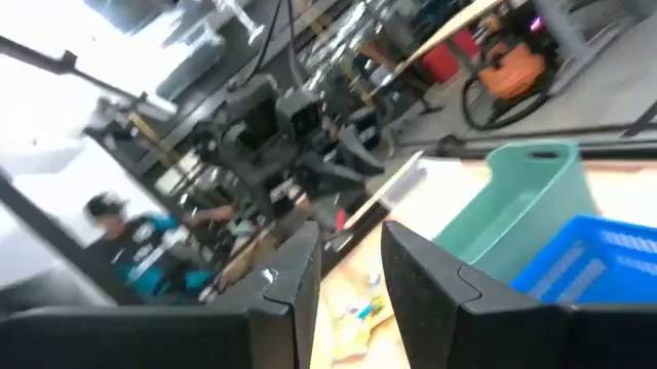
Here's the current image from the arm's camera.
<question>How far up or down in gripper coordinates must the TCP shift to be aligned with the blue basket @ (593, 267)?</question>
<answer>down 12.0 cm</answer>
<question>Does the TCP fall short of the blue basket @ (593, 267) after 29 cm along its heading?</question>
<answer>no</answer>
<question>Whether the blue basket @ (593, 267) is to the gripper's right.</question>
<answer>yes</answer>
